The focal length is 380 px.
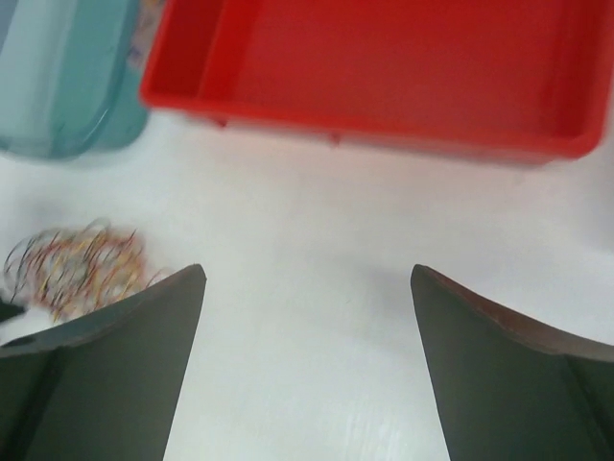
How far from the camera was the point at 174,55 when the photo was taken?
1.378 ft

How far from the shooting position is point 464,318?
10.0 cm

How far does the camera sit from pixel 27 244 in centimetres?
53.9

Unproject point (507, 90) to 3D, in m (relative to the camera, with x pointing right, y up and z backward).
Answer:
(0.199, 0.142, -0.367)

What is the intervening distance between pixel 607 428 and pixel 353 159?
0.372m

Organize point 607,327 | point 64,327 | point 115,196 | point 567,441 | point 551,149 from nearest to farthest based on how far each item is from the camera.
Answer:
point 567,441 → point 64,327 → point 551,149 → point 607,327 → point 115,196

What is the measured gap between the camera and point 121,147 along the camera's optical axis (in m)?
0.499

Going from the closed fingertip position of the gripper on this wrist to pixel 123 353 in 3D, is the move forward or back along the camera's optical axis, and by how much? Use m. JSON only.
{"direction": "back", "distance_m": 0.063}

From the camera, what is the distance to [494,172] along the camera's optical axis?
1.196 ft

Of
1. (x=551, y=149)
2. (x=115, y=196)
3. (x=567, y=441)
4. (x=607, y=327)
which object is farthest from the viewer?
(x=115, y=196)

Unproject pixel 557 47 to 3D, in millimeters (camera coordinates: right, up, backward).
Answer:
(244, 181, -361)

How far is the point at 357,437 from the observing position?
36.1 centimetres

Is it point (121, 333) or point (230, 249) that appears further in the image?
point (230, 249)

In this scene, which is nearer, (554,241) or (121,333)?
(121,333)

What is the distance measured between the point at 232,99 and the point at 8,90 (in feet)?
1.036

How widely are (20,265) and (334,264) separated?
46.1 cm

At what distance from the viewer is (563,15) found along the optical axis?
365 mm

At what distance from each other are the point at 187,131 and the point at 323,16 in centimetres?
22.2

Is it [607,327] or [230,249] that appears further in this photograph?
[230,249]

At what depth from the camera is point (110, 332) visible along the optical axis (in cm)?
8.1

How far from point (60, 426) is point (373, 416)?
1.129 feet

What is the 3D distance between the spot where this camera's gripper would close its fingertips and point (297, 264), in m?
0.262

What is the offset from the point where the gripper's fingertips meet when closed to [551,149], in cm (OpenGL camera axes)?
(18.8, 8.2, -13.3)

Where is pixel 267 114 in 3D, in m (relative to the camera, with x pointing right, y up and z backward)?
(-0.040, 0.116, -0.364)

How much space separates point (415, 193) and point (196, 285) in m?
0.294

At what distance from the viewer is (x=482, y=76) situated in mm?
378

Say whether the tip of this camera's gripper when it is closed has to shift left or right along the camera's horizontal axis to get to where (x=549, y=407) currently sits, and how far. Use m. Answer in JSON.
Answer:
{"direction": "right", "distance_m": 0.044}
